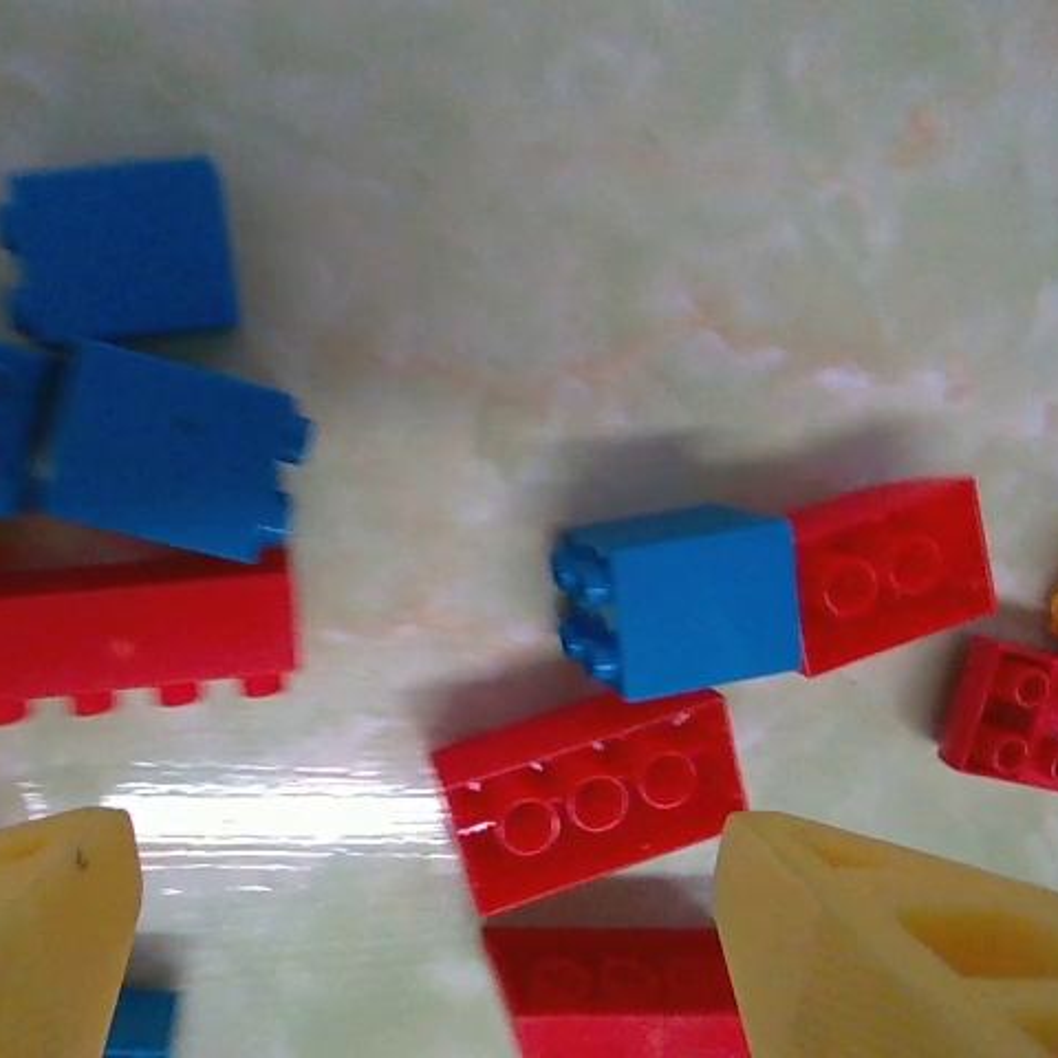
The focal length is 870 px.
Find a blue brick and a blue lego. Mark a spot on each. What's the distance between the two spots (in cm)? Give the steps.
Blue brick: at (120, 243), depth ≈ 16.3 cm
Blue lego: at (684, 596), depth ≈ 17.2 cm
Offset in the image plane ≈ 12.8 cm
Depth offset = 17.2 - 16.3 = 0.9 cm
Straight-line distance = √(offset in the image plane² + depth offset²) = √(12.8² + 0.9²) = 12.8 cm
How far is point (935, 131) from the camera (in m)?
0.200
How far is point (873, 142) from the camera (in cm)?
19.8
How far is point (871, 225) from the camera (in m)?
0.201
